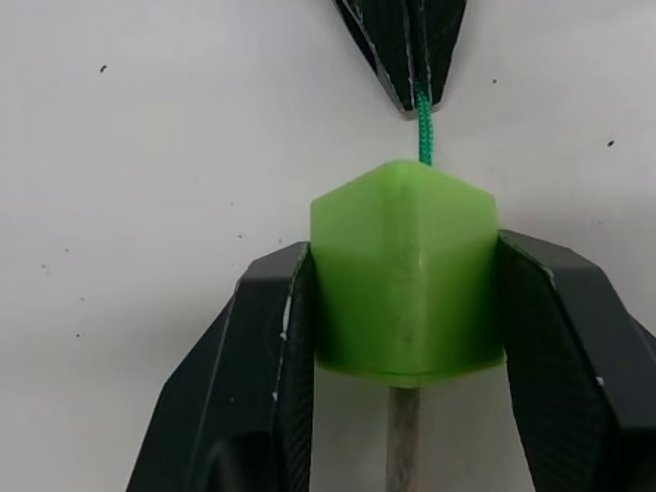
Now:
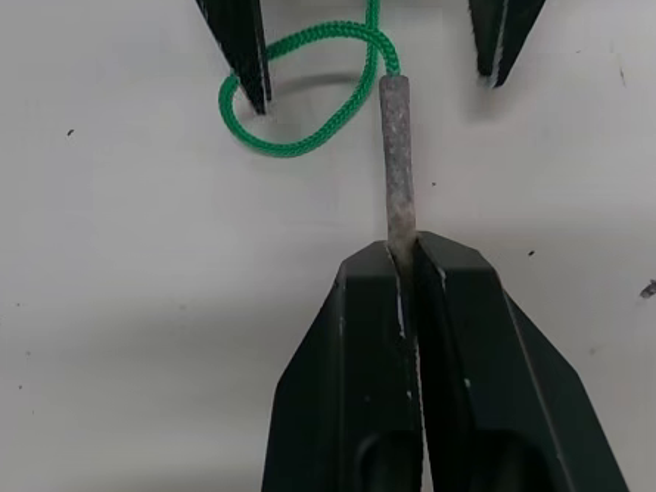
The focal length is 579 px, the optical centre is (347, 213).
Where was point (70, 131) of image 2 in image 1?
[102, 67]
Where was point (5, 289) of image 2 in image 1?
[50, 235]
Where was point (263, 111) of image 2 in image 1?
moved
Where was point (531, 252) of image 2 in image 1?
[612, 140]
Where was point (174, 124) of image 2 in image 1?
[211, 46]
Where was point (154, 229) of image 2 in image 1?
[201, 156]
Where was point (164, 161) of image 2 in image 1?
[204, 85]
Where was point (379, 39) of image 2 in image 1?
moved
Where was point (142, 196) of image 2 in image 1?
[185, 124]
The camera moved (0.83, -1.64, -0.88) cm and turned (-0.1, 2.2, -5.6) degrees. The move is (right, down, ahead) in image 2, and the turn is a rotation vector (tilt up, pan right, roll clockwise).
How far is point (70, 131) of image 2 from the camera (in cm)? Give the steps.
In image 1: (102, 67)
Lens distortion: small
With the camera's turn undone = (102, 67) rotated by (0.1, -2.2, 5.6) degrees = (91, 39)
Shift in y = 39 - 131 = -92 px
Pixels from centre = 39 - 213 = -174 px
Depth = (focal length × move down - pixels from centre × move ahead) / shift = (579 × (-1.64) - (-174) × (-0.88)) / (-92) = (-949.56 - 153.12) / (-92) = -1102.68 / (-92) = 12.0 cm
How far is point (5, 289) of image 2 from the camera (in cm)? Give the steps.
In image 1: (50, 235)
Lens distortion: small
With the camera's turn undone = (50, 235) rotated by (0.1, -2.2, 5.6) degrees = (21, 204)
Shift in y = 204 - 289 = -85 px
Pixels from centre = 204 - 213 = -9 px
Depth = (focal length × move down - pixels from centre × move ahead) / shift = (579 × (-1.64) - (-9) × (-0.88)) / (-85) = (-949.56 - 7.92) / (-85) = -957.48 / (-85) = 11.3 cm
